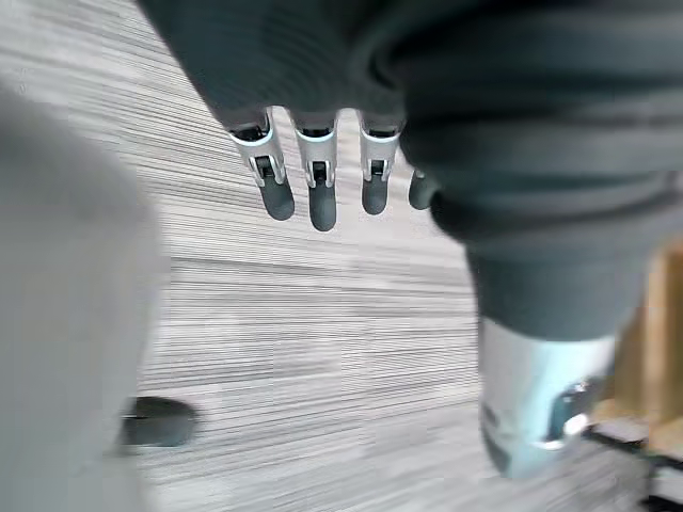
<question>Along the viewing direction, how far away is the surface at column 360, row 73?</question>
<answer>approximately 64 millimetres</answer>
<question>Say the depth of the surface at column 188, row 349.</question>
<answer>approximately 509 millimetres</answer>
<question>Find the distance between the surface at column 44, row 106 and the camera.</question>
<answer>approximately 423 millimetres</answer>
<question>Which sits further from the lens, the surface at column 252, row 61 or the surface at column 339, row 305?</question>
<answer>the surface at column 339, row 305</answer>
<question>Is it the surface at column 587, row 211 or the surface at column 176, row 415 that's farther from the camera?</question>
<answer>the surface at column 176, row 415</answer>
